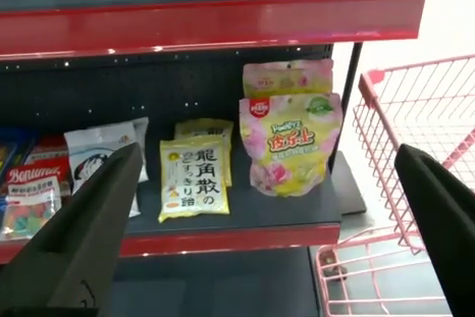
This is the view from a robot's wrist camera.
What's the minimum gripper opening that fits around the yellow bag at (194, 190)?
approx. 0.119 m
